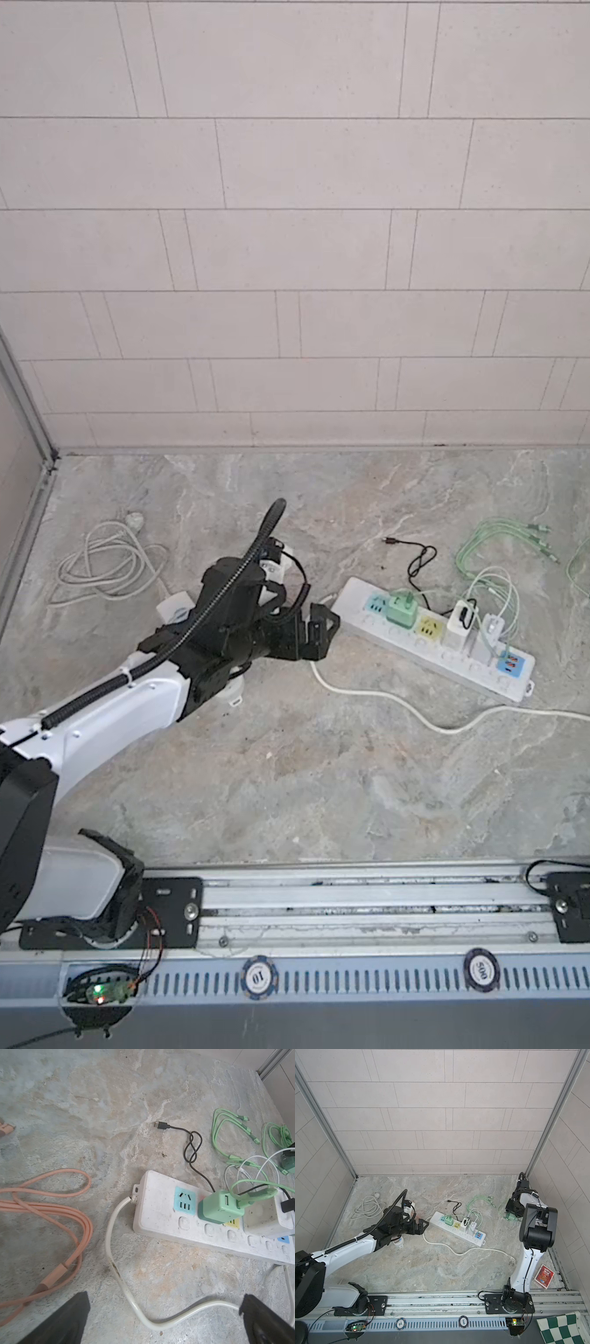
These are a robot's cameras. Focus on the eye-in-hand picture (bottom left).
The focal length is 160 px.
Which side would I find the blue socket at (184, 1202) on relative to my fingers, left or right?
right
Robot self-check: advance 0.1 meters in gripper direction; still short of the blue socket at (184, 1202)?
yes
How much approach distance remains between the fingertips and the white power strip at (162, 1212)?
12.3 centimeters
